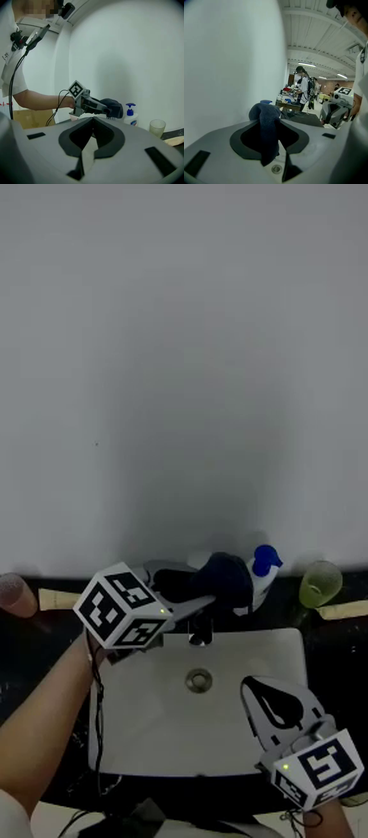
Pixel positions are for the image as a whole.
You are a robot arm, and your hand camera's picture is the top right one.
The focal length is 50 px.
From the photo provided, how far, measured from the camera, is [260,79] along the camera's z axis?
298mm

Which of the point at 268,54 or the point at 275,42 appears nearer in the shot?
the point at 268,54

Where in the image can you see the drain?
(276, 168)

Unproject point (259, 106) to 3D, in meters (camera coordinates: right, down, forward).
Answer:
(-0.032, 0.029, 0.103)

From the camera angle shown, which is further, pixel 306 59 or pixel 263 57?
pixel 306 59

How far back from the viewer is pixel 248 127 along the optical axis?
0.062 metres

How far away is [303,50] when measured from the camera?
86.13 inches

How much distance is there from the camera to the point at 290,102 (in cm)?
108.7

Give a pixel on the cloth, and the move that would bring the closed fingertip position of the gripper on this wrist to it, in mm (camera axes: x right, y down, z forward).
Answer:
(264, 118), offset (-11, -8, -24)

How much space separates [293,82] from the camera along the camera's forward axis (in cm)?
480.8

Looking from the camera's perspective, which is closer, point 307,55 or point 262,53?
point 262,53

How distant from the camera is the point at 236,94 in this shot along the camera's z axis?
14.9 cm

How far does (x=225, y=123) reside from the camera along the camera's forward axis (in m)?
0.108

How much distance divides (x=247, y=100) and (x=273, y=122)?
176 mm

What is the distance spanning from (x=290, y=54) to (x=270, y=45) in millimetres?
3382

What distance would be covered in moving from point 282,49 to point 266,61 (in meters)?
0.905

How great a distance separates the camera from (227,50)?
0.084 m

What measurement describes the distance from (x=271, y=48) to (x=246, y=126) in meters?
0.527

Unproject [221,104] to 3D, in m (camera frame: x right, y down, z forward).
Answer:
(-0.139, 0.034, 0.097)
